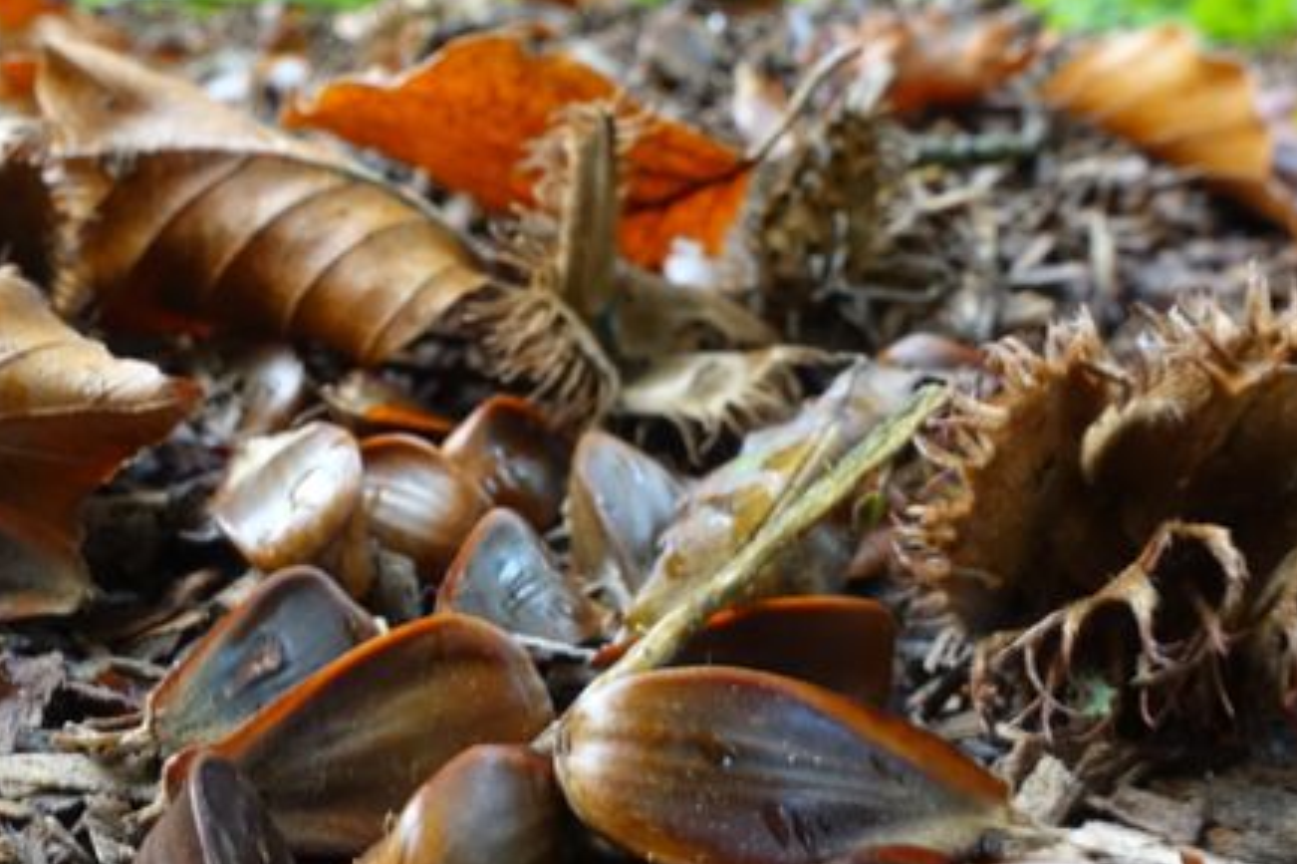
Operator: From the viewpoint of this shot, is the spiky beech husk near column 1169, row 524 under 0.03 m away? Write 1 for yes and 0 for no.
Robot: 0
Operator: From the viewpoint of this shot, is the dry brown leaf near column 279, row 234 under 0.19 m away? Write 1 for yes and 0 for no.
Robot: 1
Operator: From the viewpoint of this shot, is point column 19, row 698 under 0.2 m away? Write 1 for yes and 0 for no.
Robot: 1
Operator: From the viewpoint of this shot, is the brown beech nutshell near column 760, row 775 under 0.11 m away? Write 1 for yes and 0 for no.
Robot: 1
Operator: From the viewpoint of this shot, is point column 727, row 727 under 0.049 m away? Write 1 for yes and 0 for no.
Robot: 0
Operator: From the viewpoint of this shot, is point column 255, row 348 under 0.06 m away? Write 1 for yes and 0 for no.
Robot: 0
